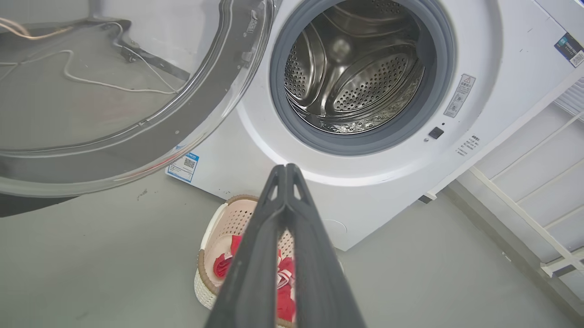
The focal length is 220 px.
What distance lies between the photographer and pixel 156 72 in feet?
0.879

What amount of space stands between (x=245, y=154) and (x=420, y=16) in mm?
437

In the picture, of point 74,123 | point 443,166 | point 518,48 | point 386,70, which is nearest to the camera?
point 74,123

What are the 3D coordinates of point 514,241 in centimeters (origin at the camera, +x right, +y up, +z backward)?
(159.7, -59.5, -150.4)

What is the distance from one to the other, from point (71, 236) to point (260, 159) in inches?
17.01

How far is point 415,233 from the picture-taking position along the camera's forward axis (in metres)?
1.051

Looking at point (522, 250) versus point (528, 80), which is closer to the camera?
point (528, 80)

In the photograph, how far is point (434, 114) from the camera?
455 millimetres

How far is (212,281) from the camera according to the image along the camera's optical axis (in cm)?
49.1

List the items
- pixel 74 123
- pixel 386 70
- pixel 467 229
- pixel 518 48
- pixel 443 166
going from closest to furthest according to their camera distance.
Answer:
pixel 74 123
pixel 518 48
pixel 443 166
pixel 386 70
pixel 467 229

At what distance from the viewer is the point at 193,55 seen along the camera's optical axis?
28.2cm

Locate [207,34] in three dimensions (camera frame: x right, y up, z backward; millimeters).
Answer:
(-101, 152, -273)

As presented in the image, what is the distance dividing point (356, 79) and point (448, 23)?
0.435 meters

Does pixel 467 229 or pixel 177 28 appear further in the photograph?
pixel 467 229

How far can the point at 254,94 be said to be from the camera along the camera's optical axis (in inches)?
18.81

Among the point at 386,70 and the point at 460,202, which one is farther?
the point at 460,202

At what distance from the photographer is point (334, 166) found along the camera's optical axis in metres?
0.556

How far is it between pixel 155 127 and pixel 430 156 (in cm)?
53.5

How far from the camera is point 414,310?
2.388 feet

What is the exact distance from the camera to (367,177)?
0.559m

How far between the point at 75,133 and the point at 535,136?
7.054ft

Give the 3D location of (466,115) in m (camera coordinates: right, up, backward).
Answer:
(0.356, 0.086, -0.440)

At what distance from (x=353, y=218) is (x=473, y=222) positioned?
1345 millimetres
